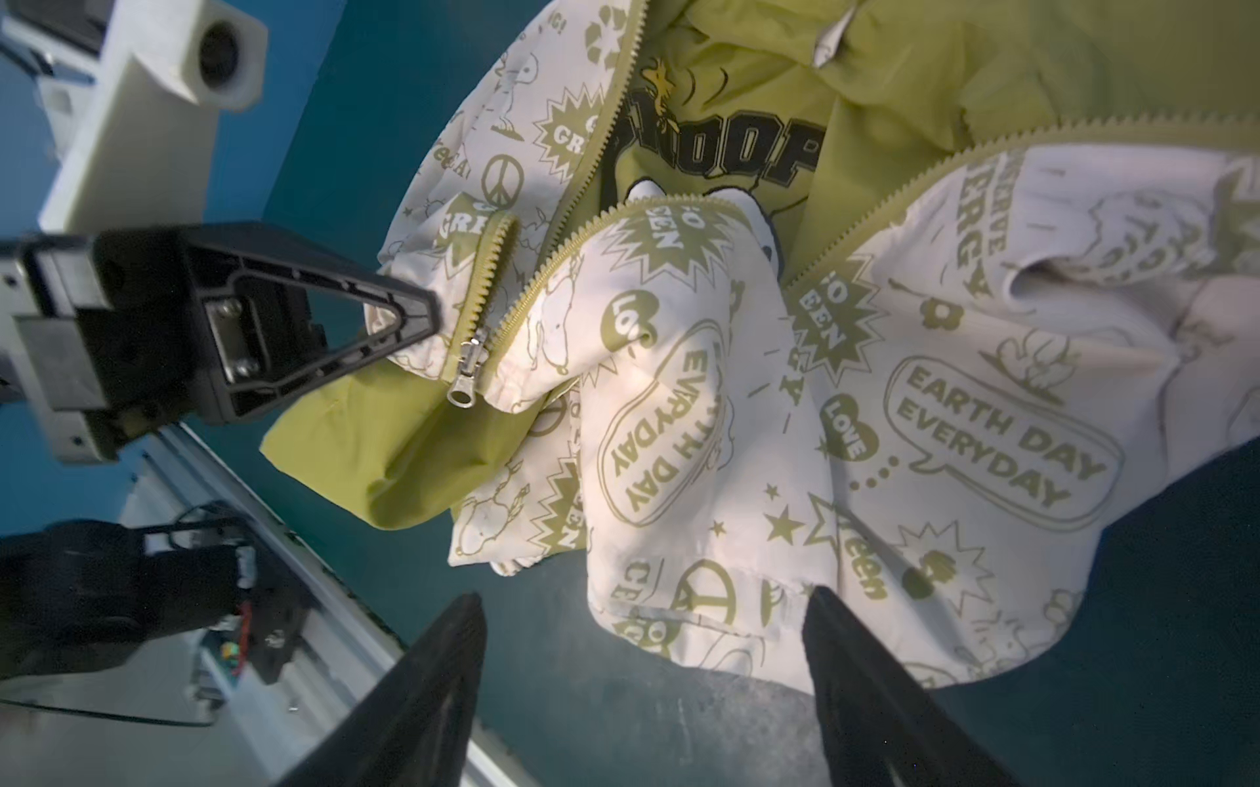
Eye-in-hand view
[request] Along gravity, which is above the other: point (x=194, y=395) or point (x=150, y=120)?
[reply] point (x=150, y=120)
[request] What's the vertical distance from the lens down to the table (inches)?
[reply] 10 inches
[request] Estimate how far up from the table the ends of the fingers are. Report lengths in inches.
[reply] 6 inches
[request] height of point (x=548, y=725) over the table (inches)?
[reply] 0 inches
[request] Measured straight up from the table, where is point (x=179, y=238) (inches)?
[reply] 8 inches
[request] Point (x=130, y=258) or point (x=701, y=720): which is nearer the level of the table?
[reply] point (x=701, y=720)
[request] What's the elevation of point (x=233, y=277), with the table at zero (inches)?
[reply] 7 inches
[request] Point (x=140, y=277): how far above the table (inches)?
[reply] 8 inches
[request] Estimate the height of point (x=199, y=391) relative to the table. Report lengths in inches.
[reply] 7 inches
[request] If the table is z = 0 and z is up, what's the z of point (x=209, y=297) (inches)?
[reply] 7 inches
